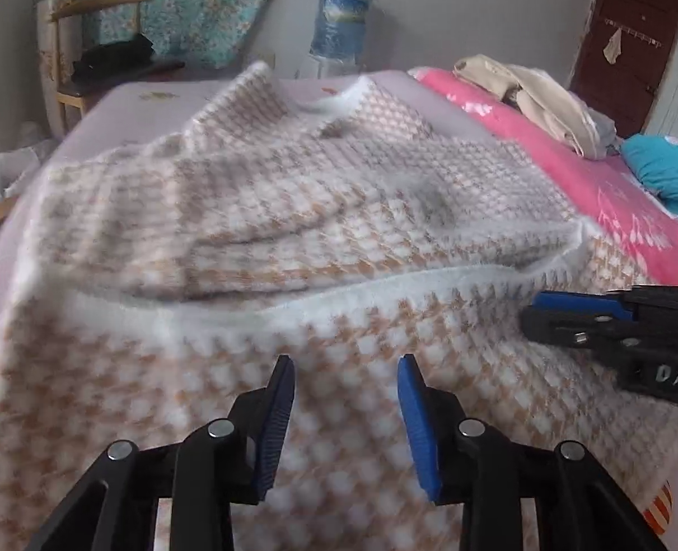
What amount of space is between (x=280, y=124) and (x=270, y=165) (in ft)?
0.374

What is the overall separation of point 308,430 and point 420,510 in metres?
0.049

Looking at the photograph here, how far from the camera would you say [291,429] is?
0.373ft

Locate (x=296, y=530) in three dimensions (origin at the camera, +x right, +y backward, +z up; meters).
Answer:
(-0.014, -0.089, -0.082)

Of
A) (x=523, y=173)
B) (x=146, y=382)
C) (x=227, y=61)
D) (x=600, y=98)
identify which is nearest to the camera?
(x=146, y=382)

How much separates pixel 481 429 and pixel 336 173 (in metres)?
0.181

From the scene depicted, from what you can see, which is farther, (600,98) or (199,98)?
(600,98)

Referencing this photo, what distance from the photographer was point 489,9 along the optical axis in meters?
1.566

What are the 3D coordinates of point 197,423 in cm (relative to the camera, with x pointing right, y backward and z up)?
(-5.0, -10.7, -5.2)

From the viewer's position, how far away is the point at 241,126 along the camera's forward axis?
289mm

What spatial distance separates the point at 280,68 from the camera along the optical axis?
1.568 meters

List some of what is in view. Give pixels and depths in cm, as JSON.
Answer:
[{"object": "big checked knit garment", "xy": [344, 238], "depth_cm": 17.8}, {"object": "bed", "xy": [131, 98], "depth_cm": 40.7}]

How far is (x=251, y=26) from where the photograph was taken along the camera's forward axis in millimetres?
1310

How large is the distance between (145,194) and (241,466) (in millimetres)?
178

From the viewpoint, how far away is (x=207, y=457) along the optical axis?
0.214 ft

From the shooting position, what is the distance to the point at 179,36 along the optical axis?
3.997 feet

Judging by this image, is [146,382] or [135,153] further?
[135,153]

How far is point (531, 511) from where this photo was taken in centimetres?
9.4
